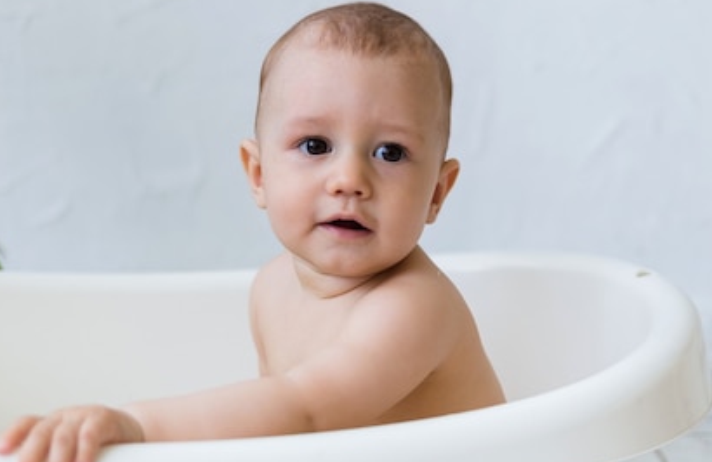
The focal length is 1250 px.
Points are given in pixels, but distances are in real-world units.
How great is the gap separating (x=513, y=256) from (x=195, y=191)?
0.85 m

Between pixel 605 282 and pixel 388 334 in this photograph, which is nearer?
pixel 388 334

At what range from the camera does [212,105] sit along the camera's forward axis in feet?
6.75

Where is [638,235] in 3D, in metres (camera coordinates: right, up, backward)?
(0.49, -0.01, -2.20)

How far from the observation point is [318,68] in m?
0.99

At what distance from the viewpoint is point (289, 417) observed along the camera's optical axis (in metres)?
0.91

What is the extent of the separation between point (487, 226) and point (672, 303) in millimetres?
1077

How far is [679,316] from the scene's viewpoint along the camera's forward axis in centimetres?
104

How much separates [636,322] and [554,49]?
0.98 metres

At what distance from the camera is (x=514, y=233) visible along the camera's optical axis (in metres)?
2.17

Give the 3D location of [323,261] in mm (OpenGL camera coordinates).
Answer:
(-26, -25, -1019)

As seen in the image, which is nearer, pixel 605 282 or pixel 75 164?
pixel 605 282

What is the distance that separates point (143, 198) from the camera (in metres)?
2.10

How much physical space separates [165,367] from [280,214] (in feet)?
1.45

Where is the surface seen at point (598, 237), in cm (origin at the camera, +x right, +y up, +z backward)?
(42, -1, -219)

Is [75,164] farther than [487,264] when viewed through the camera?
Yes

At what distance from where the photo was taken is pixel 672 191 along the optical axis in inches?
85.8

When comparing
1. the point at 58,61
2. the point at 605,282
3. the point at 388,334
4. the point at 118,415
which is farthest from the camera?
the point at 58,61

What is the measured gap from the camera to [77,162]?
207 cm

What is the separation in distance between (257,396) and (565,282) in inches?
21.2

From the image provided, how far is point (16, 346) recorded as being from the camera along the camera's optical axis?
1367mm

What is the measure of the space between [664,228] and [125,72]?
0.96 m

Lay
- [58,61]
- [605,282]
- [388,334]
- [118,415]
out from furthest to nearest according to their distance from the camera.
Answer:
[58,61]
[605,282]
[388,334]
[118,415]
